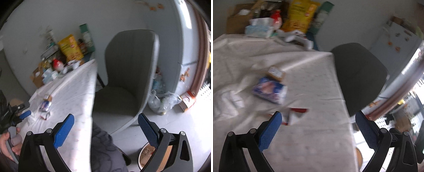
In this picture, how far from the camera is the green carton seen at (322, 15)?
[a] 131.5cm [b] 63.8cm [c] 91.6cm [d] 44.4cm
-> [b] 63.8cm
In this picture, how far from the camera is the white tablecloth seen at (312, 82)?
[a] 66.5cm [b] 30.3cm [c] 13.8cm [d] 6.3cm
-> [b] 30.3cm
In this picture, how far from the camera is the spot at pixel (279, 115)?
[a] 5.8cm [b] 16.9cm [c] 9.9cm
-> [c] 9.9cm
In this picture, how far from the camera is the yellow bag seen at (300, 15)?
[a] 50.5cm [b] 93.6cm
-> [a] 50.5cm
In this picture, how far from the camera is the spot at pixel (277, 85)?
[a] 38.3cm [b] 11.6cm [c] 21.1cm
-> [c] 21.1cm
